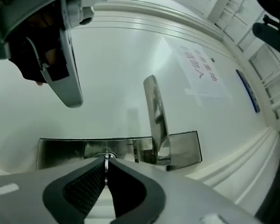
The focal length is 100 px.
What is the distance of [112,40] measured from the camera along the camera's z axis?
28.6cm

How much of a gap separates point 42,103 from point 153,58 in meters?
0.328

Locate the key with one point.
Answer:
(107, 159)

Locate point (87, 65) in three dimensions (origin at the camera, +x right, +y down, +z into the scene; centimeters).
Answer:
(-13.1, -12.2, 21.6)

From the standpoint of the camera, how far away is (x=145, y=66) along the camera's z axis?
268 mm

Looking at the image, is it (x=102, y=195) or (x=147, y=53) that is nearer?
(x=102, y=195)

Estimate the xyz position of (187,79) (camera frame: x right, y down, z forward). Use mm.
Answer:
(149, -97, 300)

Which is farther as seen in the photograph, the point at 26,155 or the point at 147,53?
the point at 147,53

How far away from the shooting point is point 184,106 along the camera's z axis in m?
0.251

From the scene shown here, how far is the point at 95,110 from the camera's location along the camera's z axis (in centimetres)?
18.0

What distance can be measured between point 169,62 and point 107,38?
8.82 inches

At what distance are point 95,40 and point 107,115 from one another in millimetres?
276

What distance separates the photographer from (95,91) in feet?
0.641

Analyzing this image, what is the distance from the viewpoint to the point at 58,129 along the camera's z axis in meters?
0.143

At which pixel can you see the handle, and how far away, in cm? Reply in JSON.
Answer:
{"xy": [155, 116], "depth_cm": 14.1}

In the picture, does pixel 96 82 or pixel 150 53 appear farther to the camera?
pixel 150 53

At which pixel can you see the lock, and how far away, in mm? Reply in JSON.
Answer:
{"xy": [89, 152], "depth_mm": 145}

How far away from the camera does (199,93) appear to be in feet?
0.962

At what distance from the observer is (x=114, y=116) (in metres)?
0.188

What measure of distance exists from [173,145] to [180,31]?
0.622m
